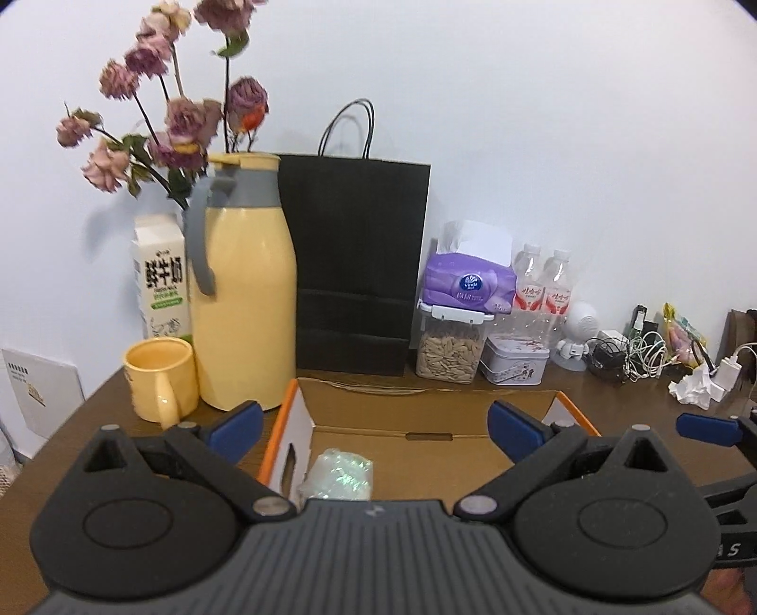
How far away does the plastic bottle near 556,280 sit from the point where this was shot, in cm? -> 61.0 cm.
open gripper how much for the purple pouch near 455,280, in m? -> Best guess: 0.079 m.
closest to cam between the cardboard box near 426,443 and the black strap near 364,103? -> Pretty sure it's the cardboard box.
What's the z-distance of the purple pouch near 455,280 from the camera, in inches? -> Depth: 19.6 in.
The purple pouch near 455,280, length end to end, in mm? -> About 135 mm, I think.
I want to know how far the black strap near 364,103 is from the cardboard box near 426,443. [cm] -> Around 52.9 cm.
